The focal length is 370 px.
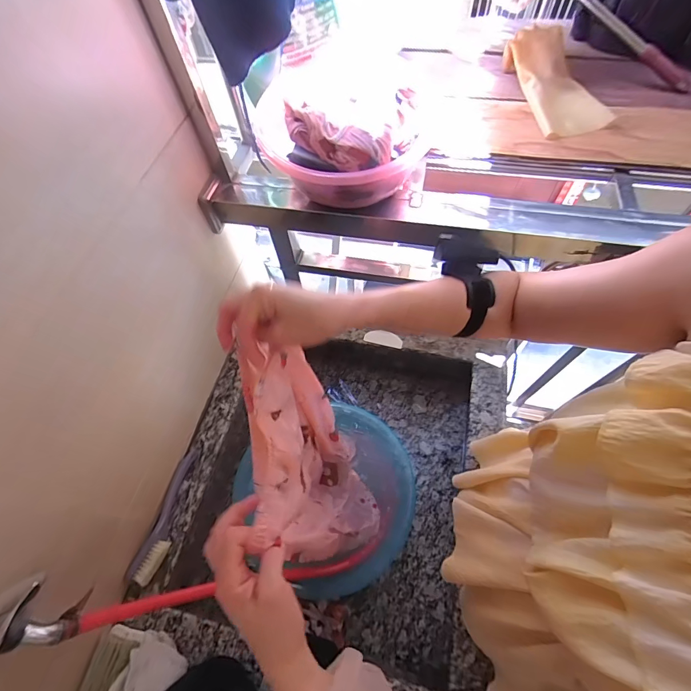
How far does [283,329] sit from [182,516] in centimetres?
51.4

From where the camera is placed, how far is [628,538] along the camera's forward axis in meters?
0.25

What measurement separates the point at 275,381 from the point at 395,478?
449 mm

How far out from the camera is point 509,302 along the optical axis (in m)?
0.42

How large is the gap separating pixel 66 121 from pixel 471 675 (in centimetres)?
94.7

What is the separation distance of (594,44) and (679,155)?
1.107 feet

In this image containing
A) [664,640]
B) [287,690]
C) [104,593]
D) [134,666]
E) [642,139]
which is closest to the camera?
[664,640]

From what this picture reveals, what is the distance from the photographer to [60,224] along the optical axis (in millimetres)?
532

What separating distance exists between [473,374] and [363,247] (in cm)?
36.6

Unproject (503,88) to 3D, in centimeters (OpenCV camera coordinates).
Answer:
(31.7, -51.4, 73.3)

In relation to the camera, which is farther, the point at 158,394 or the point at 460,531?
the point at 158,394

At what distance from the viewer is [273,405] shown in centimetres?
41.3

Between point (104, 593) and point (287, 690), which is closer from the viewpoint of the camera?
point (287, 690)

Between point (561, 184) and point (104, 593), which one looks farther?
point (561, 184)

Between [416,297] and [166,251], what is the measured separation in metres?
0.48

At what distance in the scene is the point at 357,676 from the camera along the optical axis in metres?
0.32

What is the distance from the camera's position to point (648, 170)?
61.3 cm

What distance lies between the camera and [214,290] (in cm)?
73.7

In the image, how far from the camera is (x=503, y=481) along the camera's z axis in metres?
0.47

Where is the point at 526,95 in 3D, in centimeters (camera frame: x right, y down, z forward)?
(35.1, -48.4, 70.9)

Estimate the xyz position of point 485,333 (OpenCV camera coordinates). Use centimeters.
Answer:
(17.0, -1.5, 44.4)

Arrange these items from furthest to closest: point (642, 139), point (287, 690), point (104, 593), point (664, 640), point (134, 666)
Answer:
point (642, 139) > point (104, 593) > point (134, 666) > point (287, 690) > point (664, 640)

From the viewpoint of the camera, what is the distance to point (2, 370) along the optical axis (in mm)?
475
